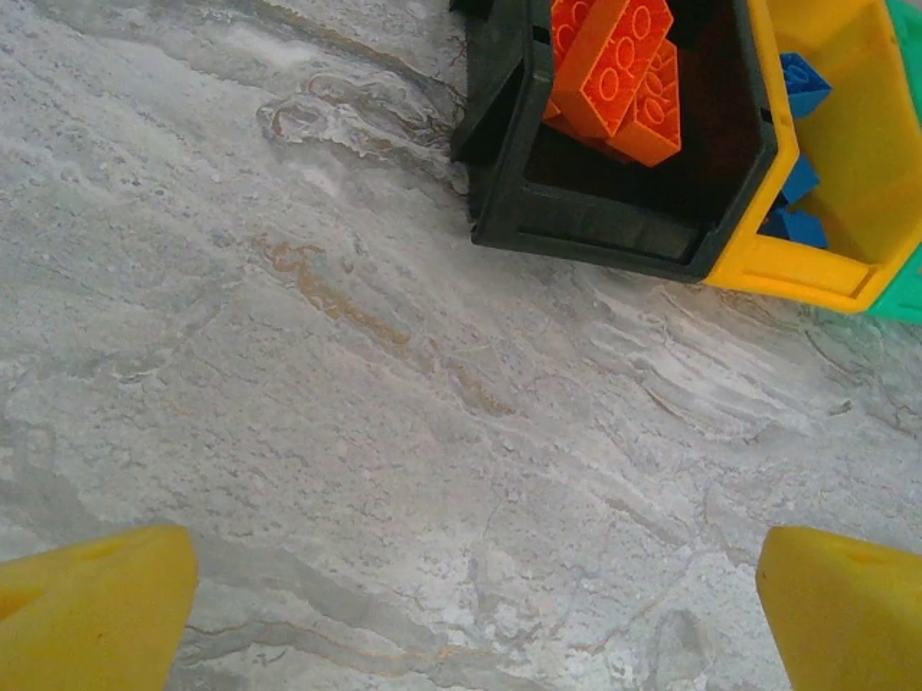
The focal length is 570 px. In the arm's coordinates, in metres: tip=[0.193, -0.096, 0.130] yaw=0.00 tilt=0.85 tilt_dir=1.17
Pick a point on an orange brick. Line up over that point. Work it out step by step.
Orange brick: at (615, 43)
Where the gripper would land: (334, 545)
Gap right in the picture ≈ 0.091 m
Gap up in the picture ≈ 0.201 m
Picture right, in the arm's axes = (cos(yaw), sin(yaw)) = (cos(0.00), sin(0.00)) = (1.000, 0.000)
Picture up, in the arm's axes = (-sin(yaw), cos(yaw)) = (0.000, 1.000)
Move = gap right × picture right + gap up × picture up = 0.091 × (1.000, 0.000) + 0.201 × (0.000, 1.000) = (0.091, 0.201) m
Target = tip + move = (0.193, -0.096) + (0.091, 0.201) = (0.284, 0.105) m
Length of the move = √(0.091² + 0.201²) = 0.221 m
Already lined up (within 0.02 m)? 0.221 ≥ 0.02, so no
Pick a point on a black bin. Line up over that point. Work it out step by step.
Black bin: at (549, 195)
Where the gripper would land: (334, 545)
Gap right in the picture ≈ 0.066 m
Gap up in the picture ≈ 0.131 m
Picture right, in the arm's axes = (cos(yaw), sin(yaw)) = (cos(0.00), sin(0.00)) = (1.000, 0.000)
Picture up, in the arm's axes = (-sin(yaw), cos(yaw)) = (0.000, 1.000)
Move = gap right × picture right + gap up × picture up = 0.066 × (1.000, 0.000) + 0.131 × (0.000, 1.000) = (0.066, 0.131) m
Target = tip + move = (0.193, -0.096) + (0.066, 0.131) = (0.259, 0.035) m
Length of the move = √(0.066² + 0.131²) = 0.147 m
Already lined up (within 0.02 m)? 0.147 ≥ 0.02, so no
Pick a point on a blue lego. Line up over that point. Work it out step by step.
Blue lego: at (808, 89)
Where the gripper would land: (334, 545)
Gap right in the picture ≈ 0.228 m
Gap up in the picture ≈ 0.233 m
Picture right, in the arm's axes = (cos(yaw), sin(yaw)) = (cos(0.00), sin(0.00)) = (1.000, 0.000)
Picture up, in the arm's axes = (-sin(yaw), cos(yaw)) = (0.000, 1.000)
Move = gap right × picture right + gap up × picture up = 0.228 × (1.000, 0.000) + 0.233 × (0.000, 1.000) = (0.228, 0.233) m
Target = tip + move = (0.193, -0.096) + (0.228, 0.233) = (0.421, 0.137) m
Length of the move = √(0.228² + 0.233²) = 0.326 m
Already lined up (within 0.02 m)? 0.326 ≥ 0.02, so no
